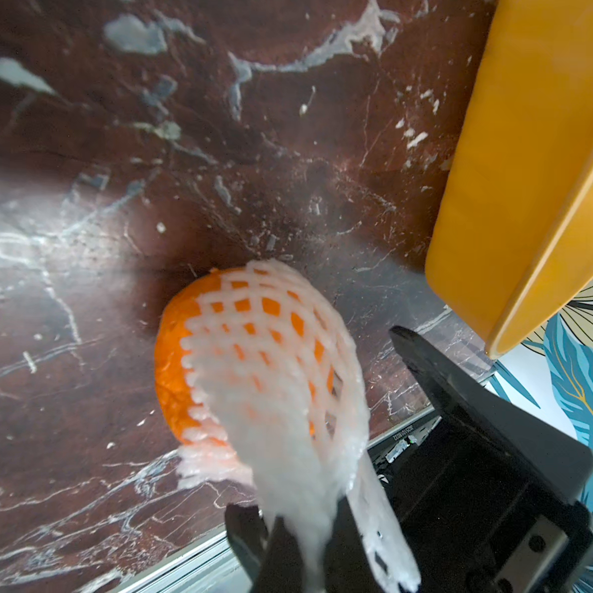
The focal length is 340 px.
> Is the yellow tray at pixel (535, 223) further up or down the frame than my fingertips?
up
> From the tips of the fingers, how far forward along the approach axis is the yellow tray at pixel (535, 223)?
7.3 cm
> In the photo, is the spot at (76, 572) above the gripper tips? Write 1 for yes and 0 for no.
0
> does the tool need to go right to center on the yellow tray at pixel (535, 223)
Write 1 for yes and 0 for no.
1
